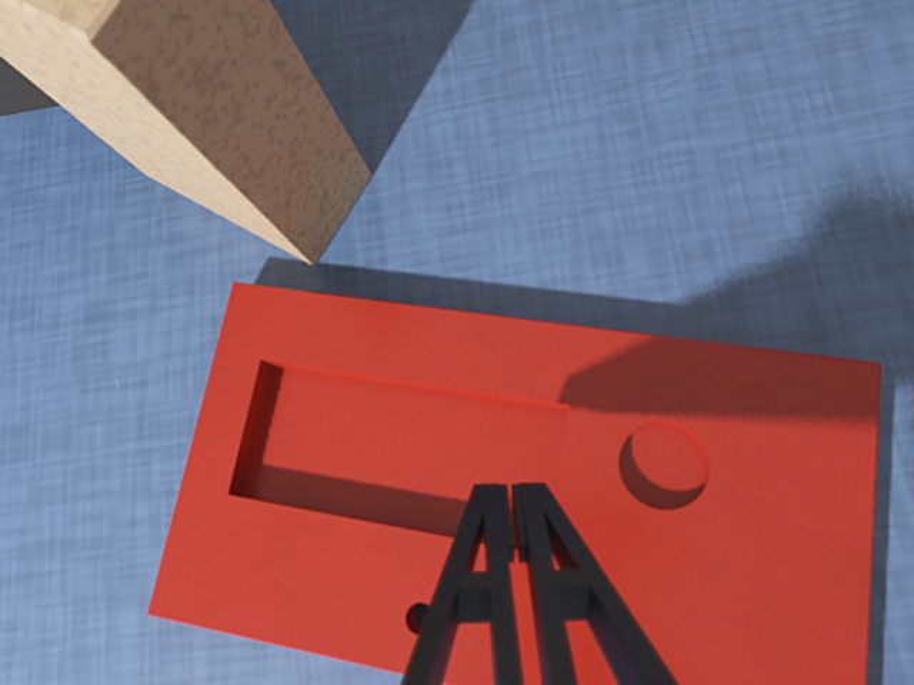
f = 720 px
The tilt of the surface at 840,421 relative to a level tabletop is 0°.
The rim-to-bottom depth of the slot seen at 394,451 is 0.3 in.
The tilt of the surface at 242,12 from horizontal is 90°.
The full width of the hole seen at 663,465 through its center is 0.7 in.
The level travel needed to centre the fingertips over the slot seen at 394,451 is 1.1 in.
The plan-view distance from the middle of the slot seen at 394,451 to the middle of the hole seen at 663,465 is 2.2 in.
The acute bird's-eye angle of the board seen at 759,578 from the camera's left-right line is 10°.
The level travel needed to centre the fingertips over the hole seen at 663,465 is 1.2 in.
